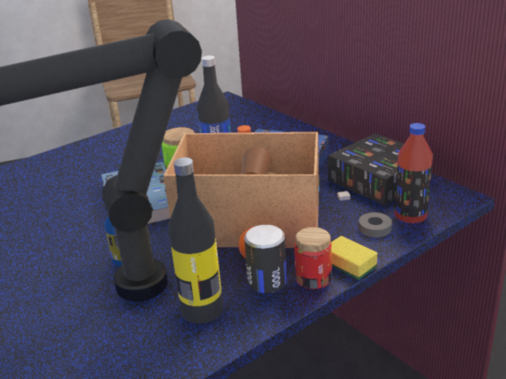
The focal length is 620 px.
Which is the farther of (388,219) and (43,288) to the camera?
(388,219)

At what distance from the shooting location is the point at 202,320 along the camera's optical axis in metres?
1.085

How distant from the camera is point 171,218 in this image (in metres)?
1.013

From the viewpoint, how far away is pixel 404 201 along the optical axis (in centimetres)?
130.9

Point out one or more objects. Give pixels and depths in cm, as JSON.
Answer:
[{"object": "can", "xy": [266, 259], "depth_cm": 110.5}]

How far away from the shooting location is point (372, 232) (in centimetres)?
128.2

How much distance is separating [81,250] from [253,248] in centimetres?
42.0

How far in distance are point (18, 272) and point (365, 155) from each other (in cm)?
81.3

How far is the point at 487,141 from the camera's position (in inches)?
56.45

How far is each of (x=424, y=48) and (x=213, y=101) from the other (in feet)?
1.713

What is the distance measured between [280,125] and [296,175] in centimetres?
65.0

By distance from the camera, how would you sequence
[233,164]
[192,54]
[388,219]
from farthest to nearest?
1. [233,164]
2. [388,219]
3. [192,54]

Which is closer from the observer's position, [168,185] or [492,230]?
[168,185]

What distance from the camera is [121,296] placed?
1.156m

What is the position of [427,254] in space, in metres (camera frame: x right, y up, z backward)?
(0.485, -0.182, -1.718)

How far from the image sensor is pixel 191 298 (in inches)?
41.81

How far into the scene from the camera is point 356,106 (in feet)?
5.690

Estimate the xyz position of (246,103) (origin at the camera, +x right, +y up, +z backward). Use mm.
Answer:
(-22, 276, -1986)
